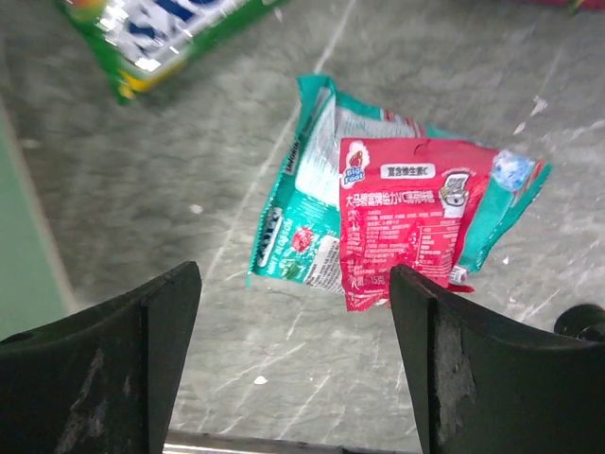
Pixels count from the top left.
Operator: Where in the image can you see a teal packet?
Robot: (303, 212)
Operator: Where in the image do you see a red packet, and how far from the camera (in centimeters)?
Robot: (402, 212), 20 cm
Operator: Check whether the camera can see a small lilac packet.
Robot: no
